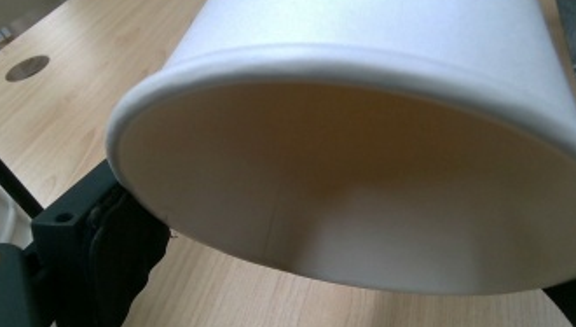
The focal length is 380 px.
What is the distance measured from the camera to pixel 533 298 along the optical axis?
0.561 ft

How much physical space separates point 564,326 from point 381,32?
0.180 m

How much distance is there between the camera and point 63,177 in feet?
0.917

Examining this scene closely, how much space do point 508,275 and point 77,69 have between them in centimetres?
42.8

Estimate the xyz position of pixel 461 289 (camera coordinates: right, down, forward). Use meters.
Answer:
(0.038, 0.027, 0.083)

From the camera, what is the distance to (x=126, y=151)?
0.066m

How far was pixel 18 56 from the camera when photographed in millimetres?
439

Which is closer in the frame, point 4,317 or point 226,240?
point 4,317

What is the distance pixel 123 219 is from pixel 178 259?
0.148m

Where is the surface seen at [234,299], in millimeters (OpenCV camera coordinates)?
(-27, 69, 194)

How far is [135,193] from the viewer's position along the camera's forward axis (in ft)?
0.247

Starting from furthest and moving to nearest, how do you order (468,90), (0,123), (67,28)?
(67,28), (0,123), (468,90)

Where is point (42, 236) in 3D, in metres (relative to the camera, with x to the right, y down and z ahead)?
(-0.044, 0.013, 0.067)

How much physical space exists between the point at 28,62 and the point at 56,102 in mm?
119

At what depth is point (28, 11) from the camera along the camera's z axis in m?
1.477

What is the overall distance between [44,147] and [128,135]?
30.3 centimetres

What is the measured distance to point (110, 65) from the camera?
0.383 m

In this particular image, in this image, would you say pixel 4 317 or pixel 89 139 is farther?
pixel 89 139

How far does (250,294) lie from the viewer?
0.639ft

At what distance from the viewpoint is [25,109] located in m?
0.356

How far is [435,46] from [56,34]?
1.766 ft

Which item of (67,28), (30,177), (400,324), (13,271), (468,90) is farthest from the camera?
(67,28)

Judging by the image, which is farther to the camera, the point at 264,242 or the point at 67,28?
the point at 67,28
